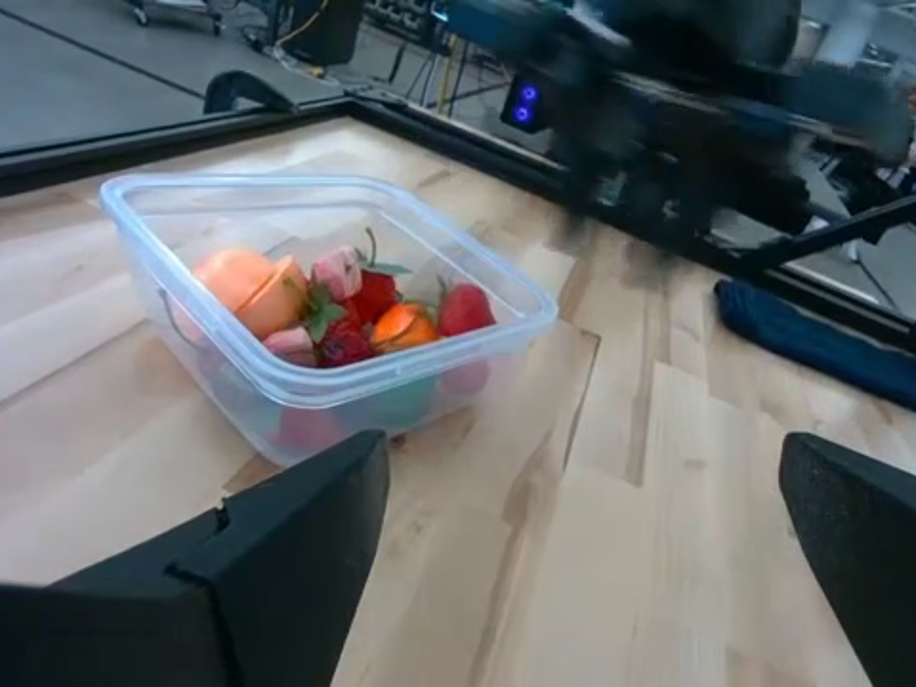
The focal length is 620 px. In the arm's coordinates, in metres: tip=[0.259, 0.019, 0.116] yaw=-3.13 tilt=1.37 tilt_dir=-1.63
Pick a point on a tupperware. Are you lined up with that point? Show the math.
Tupperware: pixel (329, 304)
Spot straight below the gripper: below the image
Gap right in the image: about -0.086 m
Gap up in the image: about 0.202 m
Image right, in the arm's axes = (cos(yaw), sin(yaw)) = (cos(-3.13), sin(-3.13)) = (-1.000, -0.012)
Image up, in the arm's axes = (-sin(yaw), cos(yaw)) = (0.012, -1.000)
Move = gap right * image right + gap up * image up = -0.086 * (-1.000, -0.012) + 0.202 * (0.012, -1.000) = (0.088, -0.201) m
New position = tip + move = (0.259, 0.019) + (0.088, -0.201) = (0.347, -0.182) m
Length of the move = sqrt(0.088^2 + (-0.201)^2) = 0.219 m
Lined up (within 0.02 m)? 0.219 >= 0.02, so no
